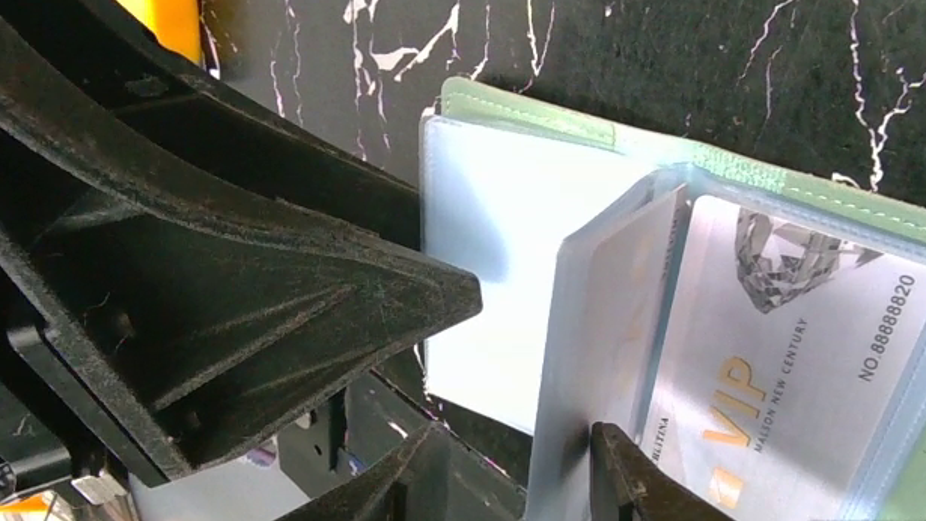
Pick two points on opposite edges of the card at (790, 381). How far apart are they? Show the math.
Physical size ≈ 5.3 cm
Endpoints: (664, 338), (883, 413)
Size in the image = √((883 − 664)² + (413 − 338)²) = 231 px
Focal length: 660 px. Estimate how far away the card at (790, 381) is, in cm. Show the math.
Depth = focal length × physical size / size in the image = 660 × 5.3 / 231 = 15.1 cm
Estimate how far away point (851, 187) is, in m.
0.136
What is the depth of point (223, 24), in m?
0.254
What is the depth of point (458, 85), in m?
0.190
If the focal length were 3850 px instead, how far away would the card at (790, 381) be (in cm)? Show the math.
Depth = focal length × physical size / size in the image = 3850 × 5.3 / 231 = 88.3 cm
